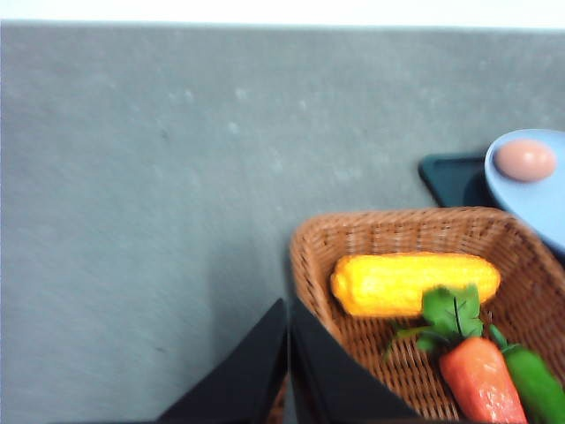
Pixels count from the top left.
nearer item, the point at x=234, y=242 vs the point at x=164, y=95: the point at x=234, y=242
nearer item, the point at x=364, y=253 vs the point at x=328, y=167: the point at x=364, y=253
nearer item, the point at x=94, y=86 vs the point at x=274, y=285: the point at x=274, y=285
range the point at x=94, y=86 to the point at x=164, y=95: 4 in
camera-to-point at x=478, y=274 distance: 12 in
